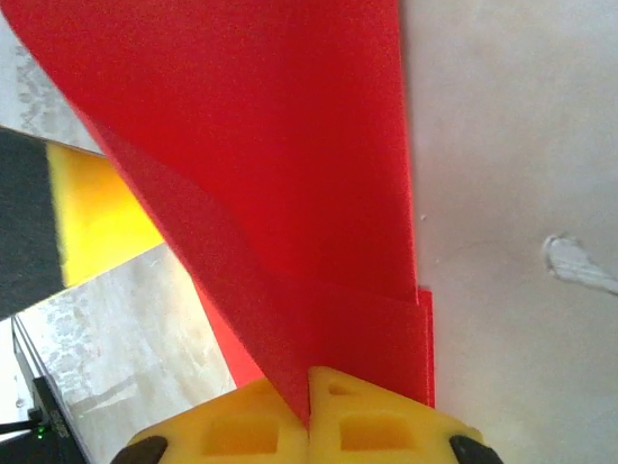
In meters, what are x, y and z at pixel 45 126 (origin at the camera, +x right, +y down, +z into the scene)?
(-0.198, -0.079, 0.325)

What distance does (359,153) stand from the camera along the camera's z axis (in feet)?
0.260

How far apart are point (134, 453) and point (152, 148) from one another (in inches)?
2.15

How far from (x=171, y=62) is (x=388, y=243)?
2.13 inches

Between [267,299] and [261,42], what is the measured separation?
50mm

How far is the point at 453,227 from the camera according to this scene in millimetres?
74

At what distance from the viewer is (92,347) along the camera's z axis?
26.9 centimetres

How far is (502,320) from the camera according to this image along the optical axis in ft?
0.226

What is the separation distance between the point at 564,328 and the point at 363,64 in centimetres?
5.2

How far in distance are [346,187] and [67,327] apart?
0.314 metres

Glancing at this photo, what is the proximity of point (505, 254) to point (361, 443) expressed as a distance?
0.038 metres

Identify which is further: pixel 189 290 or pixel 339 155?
pixel 189 290

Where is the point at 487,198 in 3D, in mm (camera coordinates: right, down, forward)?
(28, -5, 69)

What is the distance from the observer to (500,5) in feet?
0.208

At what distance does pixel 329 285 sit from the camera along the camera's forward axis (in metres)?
0.088

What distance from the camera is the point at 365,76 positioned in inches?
3.00

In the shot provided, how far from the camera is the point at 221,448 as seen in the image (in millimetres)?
70

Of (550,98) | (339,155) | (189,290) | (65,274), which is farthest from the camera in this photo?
(189,290)

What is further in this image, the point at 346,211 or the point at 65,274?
the point at 65,274

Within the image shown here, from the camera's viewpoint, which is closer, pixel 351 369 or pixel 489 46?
pixel 489 46

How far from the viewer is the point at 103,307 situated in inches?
9.47

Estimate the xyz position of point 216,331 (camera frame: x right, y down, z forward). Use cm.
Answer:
(-3.0, 3.2, 14.2)

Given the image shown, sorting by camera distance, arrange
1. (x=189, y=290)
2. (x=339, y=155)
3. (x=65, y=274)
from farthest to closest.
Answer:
(x=189, y=290), (x=65, y=274), (x=339, y=155)
